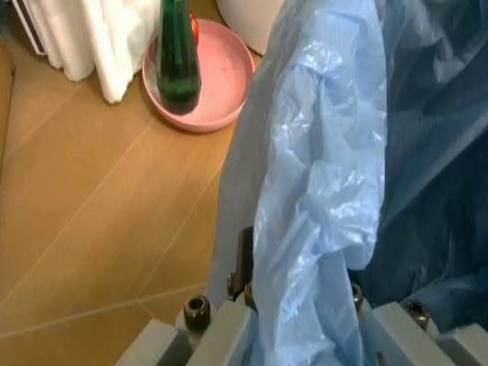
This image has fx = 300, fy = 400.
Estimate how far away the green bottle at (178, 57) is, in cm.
48.5
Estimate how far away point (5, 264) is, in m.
0.420
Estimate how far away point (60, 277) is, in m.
0.427
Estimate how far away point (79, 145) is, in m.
0.499
